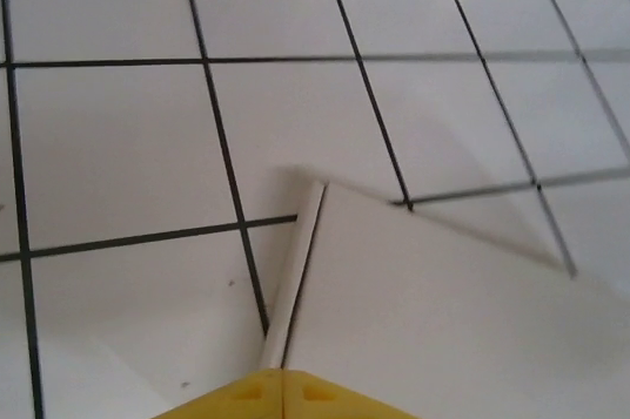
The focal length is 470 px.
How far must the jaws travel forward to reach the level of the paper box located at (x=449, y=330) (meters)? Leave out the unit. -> 0.131
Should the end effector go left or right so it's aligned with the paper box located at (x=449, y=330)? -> right
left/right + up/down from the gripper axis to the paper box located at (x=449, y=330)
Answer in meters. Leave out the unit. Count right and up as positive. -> 0.094, -0.090
